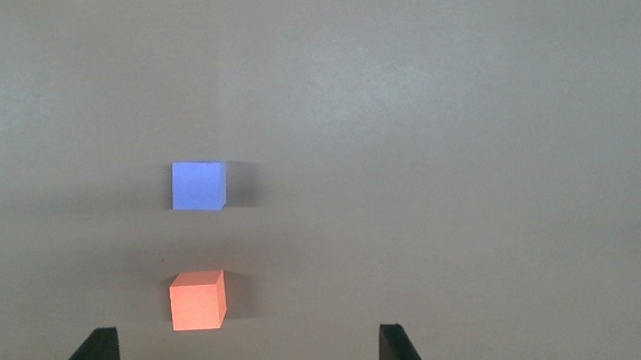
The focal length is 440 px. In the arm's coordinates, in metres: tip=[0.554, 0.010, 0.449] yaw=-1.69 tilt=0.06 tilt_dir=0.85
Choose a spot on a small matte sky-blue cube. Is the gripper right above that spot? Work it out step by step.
Small matte sky-blue cube: at (199, 181)
Spot straight below the gripper: (283, 188)
Offset right in the image: about -0.103 m
Offset up in the image: about 0.018 m
Image right, in the arm's axes = (cos(yaw), sin(yaw)) = (cos(-1.69), sin(-1.69)) = (-0.119, -0.993)
Image up, in the arm's axes = (-sin(yaw), cos(yaw)) = (0.993, -0.119)
Move = offset right * image right + offset up * image up = -0.103 * (-0.119, -0.993) + 0.018 * (0.993, -0.119) = (0.030, 0.100) m
New position = tip + move = (0.554, 0.010) + (0.030, 0.100) = (0.584, 0.110) m
Distance to move = sqrt(0.030^2 + 0.100^2) = 0.104 m
Lined up (within 0.02 m)? 0.104 >= 0.02, so no
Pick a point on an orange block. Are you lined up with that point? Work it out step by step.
Orange block: at (196, 291)
Spot straight below the gripper: (283, 188)
Offset right in the image: about -0.113 m
Offset up in the image: about -0.126 m
Image right, in the arm's axes = (cos(yaw), sin(yaw)) = (cos(-1.69), sin(-1.69)) = (-0.119, -0.993)
Image up, in the arm's axes = (-sin(yaw), cos(yaw)) = (0.993, -0.119)
Move = offset right * image right + offset up * image up = -0.113 * (-0.119, -0.993) + (-0.126) * (0.993, -0.119) = (-0.112, 0.127) m
New position = tip + move = (0.554, 0.010) + (-0.112, 0.127) = (0.442, 0.137) m
Distance to move = sqrt((-0.112)^2 + 0.127^2) = 0.169 m
Lined up (within 0.02 m)? 0.169 >= 0.02, so no
